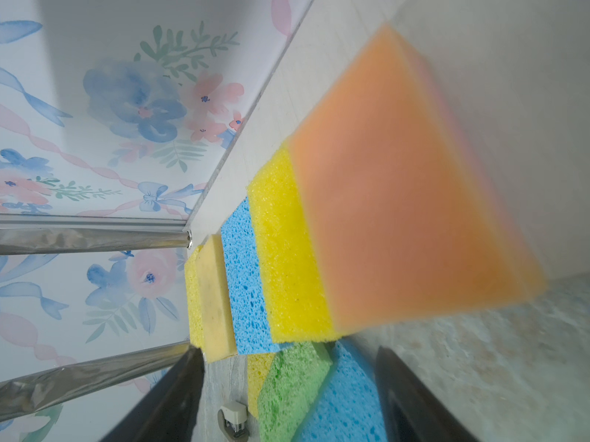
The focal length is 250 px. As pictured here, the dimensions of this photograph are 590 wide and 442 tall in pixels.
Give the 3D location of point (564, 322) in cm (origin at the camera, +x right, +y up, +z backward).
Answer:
(12.9, -4.5, -12.3)

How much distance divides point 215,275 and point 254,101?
295 millimetres

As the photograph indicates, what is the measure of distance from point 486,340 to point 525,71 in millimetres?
131

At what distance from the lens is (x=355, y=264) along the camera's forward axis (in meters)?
0.105

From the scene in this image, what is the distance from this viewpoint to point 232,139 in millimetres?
490

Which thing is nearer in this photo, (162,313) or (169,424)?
(169,424)

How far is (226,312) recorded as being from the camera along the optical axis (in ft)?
0.786

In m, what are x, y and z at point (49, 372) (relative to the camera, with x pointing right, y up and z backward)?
(-0.272, -0.158, -0.268)

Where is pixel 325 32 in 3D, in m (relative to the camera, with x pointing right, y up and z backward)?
(0.021, 0.120, -0.169)

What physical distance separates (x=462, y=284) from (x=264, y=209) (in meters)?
0.133

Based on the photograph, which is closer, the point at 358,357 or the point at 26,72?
the point at 358,357

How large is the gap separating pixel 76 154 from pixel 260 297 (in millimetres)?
474

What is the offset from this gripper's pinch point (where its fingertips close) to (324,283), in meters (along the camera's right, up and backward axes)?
(0.018, 0.022, -0.026)

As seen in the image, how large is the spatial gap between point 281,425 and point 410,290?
0.196m

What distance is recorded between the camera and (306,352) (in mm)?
215

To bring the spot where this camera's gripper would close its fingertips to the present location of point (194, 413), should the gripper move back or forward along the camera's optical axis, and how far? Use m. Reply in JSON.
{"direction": "back", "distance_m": 0.020}

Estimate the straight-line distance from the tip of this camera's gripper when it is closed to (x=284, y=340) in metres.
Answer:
0.069

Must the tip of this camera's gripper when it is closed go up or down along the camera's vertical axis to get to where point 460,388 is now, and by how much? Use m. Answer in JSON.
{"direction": "down", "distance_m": 0.046}

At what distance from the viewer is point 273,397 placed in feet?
0.797

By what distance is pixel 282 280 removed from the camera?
0.162 metres

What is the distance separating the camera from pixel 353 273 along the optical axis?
0.346 feet

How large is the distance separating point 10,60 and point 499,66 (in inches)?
18.98

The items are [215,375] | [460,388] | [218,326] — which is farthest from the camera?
[215,375]

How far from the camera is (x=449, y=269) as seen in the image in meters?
0.077

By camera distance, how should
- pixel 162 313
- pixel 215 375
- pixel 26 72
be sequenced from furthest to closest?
pixel 162 313 → pixel 215 375 → pixel 26 72

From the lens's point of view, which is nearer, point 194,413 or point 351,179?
point 194,413

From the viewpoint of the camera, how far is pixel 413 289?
85 mm
